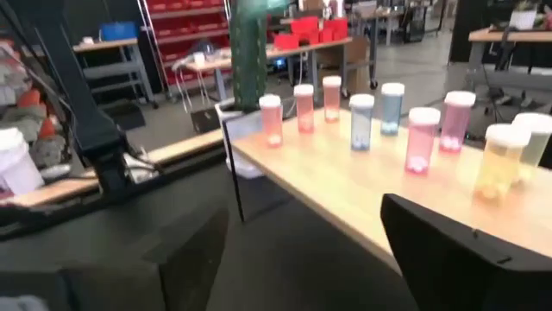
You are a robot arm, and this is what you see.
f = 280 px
<question>What would a ruler say the pink bottle at (424, 117) is, lengthwise?</question>
<answer>6.7 centimeters</answer>
<question>what depth is the pink bottle at (424, 117) at</question>
<answer>25.8 centimeters</answer>
<question>How distant is the pale blue bottle at (360, 103) from the white cap at (504, 134)?</question>
<answer>13.6 centimeters</answer>
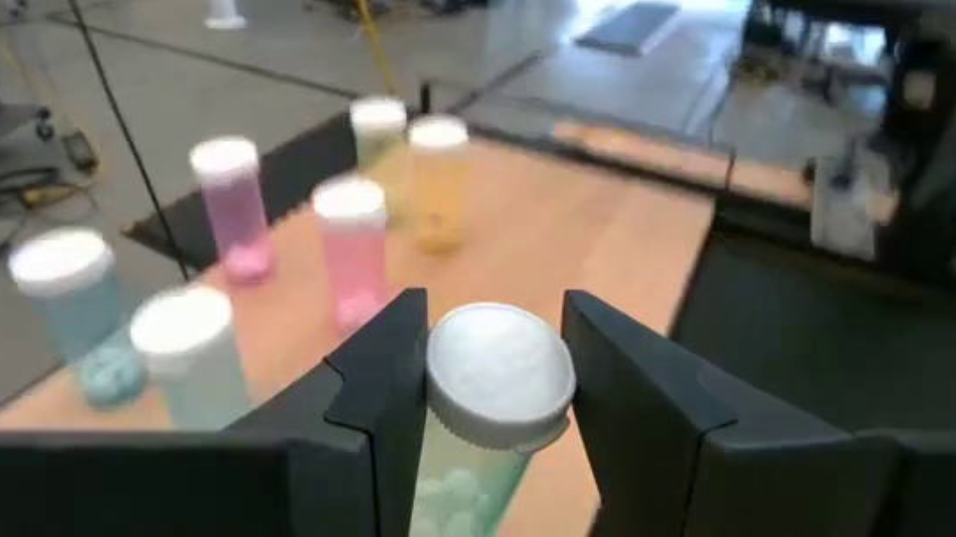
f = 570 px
<question>What would a ruler say the bottle at (62, 264) is, lengthwise?</question>
<answer>6.7 centimeters</answer>
<question>what depth is the white cap at (499, 359) at</question>
<answer>9.5 centimeters</answer>
<question>How distant is the white cap at (499, 359) from the bottle at (62, 264)?</question>
<answer>15.2 centimeters</answer>
